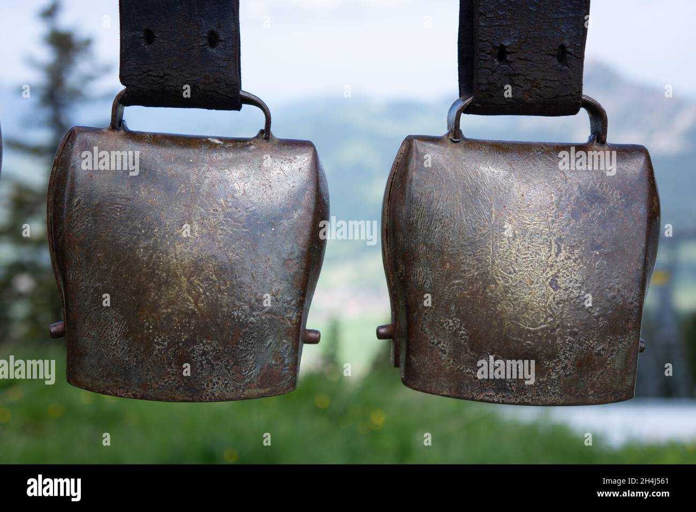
Q: Compute the depth of the weathered metal bell at pixel x=186, y=260 in camera coordinates. Measure in mm. Format: JSON
A: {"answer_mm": 622}
Q: I'd like the distance from the camera to the surface at x=160, y=143. Measure in mm. Format: JSON
A: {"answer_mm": 642}
Q: How far back from the lens is the surface at x=457, y=240 (mm)? Format: JSON
A: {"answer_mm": 630}
